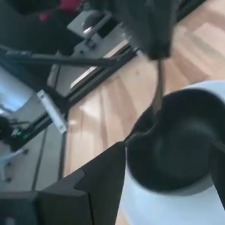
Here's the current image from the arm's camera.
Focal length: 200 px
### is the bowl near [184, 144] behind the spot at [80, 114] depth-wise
No

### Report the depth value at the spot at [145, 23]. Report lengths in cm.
8.7 cm

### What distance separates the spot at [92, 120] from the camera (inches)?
22.6 in

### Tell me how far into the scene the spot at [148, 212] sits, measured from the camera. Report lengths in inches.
11.4 in

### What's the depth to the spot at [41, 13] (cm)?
15.6 cm

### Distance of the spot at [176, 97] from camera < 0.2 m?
No

